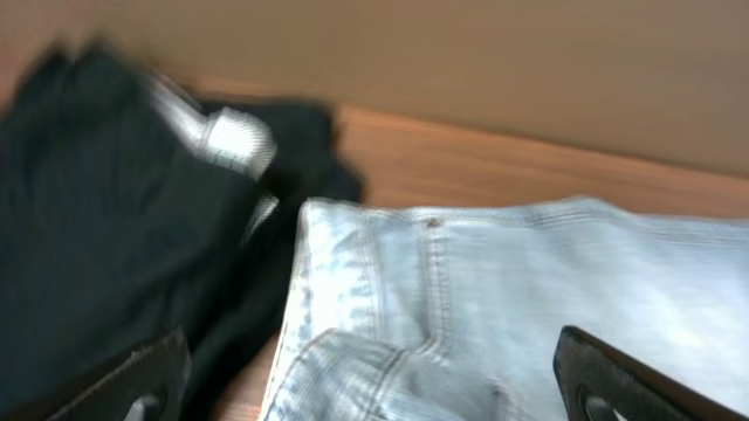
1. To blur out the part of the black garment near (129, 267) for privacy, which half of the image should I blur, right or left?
Left.
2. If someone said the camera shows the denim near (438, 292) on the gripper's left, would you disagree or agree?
Disagree.
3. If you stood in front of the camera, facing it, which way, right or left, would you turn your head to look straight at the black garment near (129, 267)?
Right.
